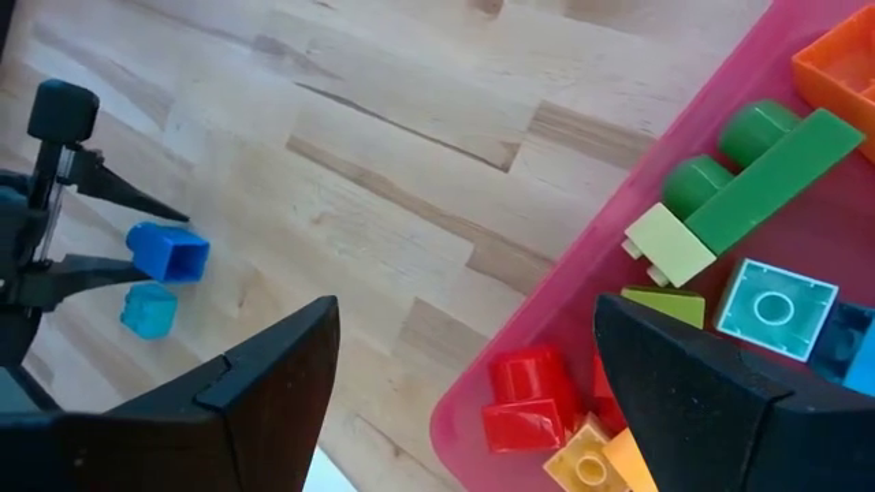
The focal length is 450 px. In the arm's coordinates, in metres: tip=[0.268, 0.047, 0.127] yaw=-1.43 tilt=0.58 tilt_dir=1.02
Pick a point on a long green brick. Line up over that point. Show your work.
Long green brick: pixel (759, 163)
Going straight down, the gripper lands at: (575, 280)
Offset right in the picture ≈ 0.075 m
Offset up in the picture ≈ 0.050 m
Picture right, in the arm's axes = (cos(yaw), sin(yaw)) = (cos(-1.43), sin(-1.43)) = (0.140, -0.990)
Picture up, in the arm's axes = (-sin(yaw), cos(yaw)) = (0.990, 0.140)
Move = offset right × picture right + offset up × picture up = 0.075 × (0.140, -0.990) + 0.050 × (0.990, 0.140) = (0.060, -0.067) m
New position = tip + move = (0.268, 0.047) + (0.060, -0.067) = (0.328, -0.020) m
Distance to move = √(0.060² + (-0.067)²) = 0.090 m
Lined up already (within 0.02 m)? 0.090 ≥ 0.02, so no
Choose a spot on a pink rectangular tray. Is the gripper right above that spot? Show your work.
Pink rectangular tray: pixel (548, 328)
Going straight down, the gripper lands at: (575, 280)
Offset right in the picture ≈ -0.014 m
Offset up in the picture ≈ -0.026 m
Picture right, in the arm's axes = (cos(yaw), sin(yaw)) = (cos(-1.43), sin(-1.43)) = (0.140, -0.990)
Picture up, in the arm's axes = (-sin(yaw), cos(yaw)) = (0.990, 0.140)
Move = offset right × picture right + offset up × picture up = -0.014 × (0.140, -0.990) + (-0.026) × (0.990, 0.140) = (-0.028, 0.010) m
New position = tip + move = (0.268, 0.047) + (-0.028, 0.010) = (0.240, 0.057) m
Distance to move = √((-0.028)² + 0.010²) = 0.030 m
Lined up (within 0.02 m)? 0.030 ≥ 0.02, so no
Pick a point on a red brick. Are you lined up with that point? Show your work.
Red brick: pixel (527, 397)
Going straight down, the gripper lands at: (575, 280)
Offset right in the picture ≈ -0.011 m
Offset up in the picture ≈ -0.046 m
Picture right, in the arm's axes = (cos(yaw), sin(yaw)) = (cos(-1.43), sin(-1.43)) = (0.140, -0.990)
Picture up, in the arm's axes = (-sin(yaw), cos(yaw)) = (0.990, 0.140)
Move = offset right × picture right + offset up × picture up = -0.011 × (0.140, -0.990) + (-0.046) × (0.990, 0.140) = (-0.047, 0.004) m
New position = tip + move = (0.268, 0.047) + (-0.047, 0.004) = (0.221, 0.051) m
Distance to move = √((-0.047)² + 0.004²) = 0.047 m
Lined up (within 0.02 m)? 0.047 ≥ 0.02, so no
